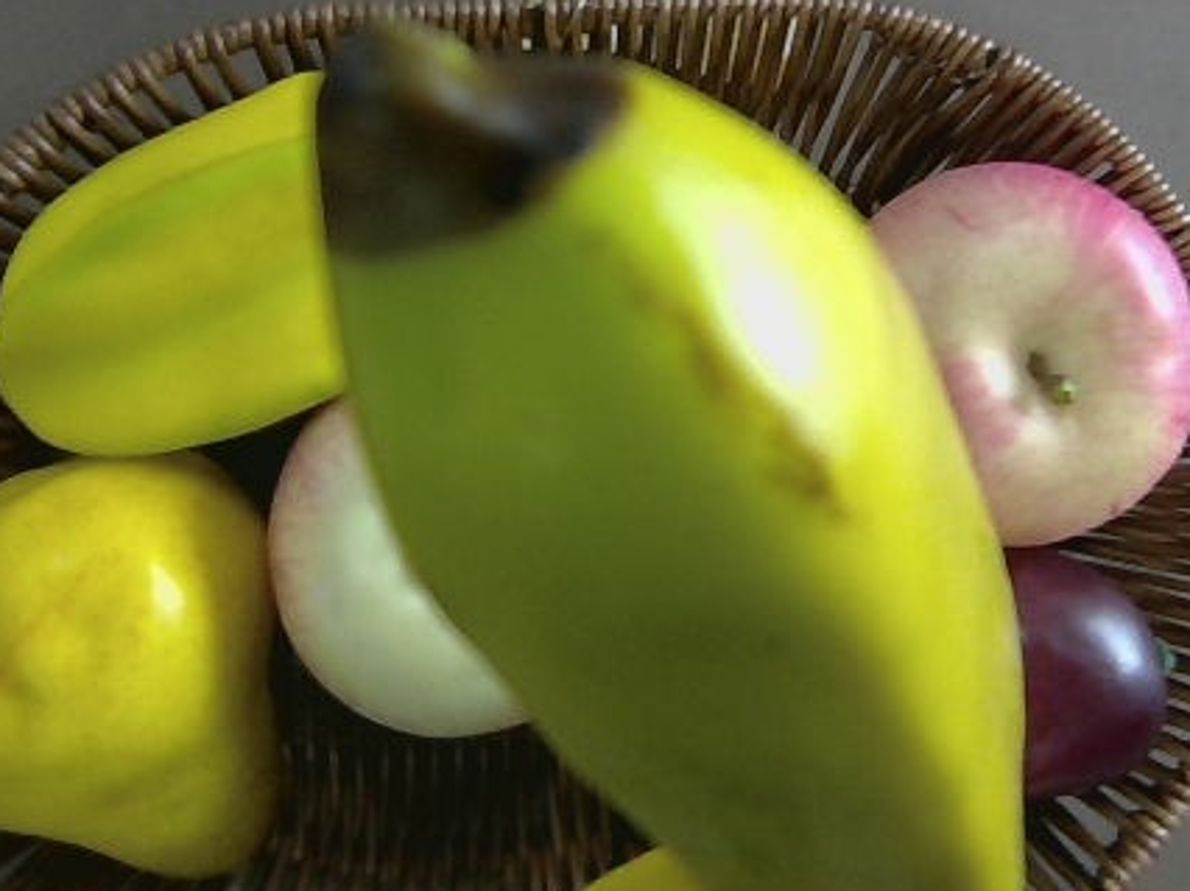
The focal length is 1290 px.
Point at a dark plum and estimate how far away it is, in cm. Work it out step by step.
Pixel: (1082, 668)
Endpoints: (1084, 566), (1100, 784)
Size in the image = sqrt((1100 - 1084)^2 + (784 - 566)^2) = 219 px
True size: about 4.5 cm
Distance from the camera = focal length * true size / size in the image = 1290 * 4.5 / 219 = 26.5 cm
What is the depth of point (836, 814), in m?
0.106
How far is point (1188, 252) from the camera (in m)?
0.302
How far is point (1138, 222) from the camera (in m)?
0.267
